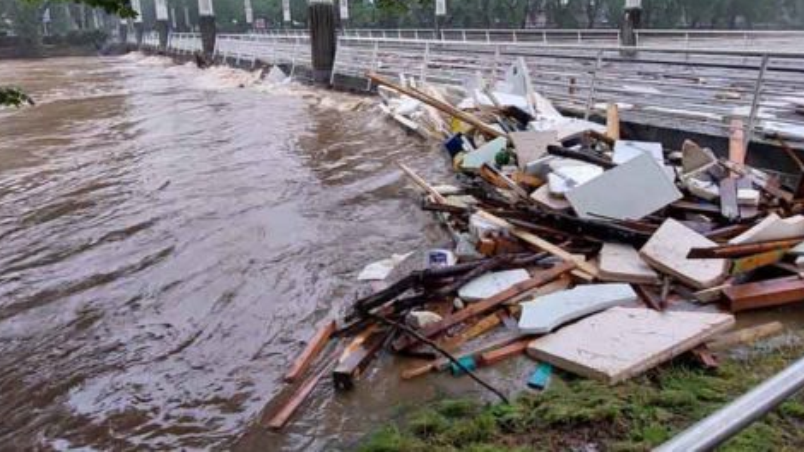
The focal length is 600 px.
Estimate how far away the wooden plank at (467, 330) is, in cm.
388.3
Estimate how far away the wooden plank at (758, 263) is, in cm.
405.9
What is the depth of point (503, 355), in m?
3.582
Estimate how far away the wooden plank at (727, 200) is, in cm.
492.6
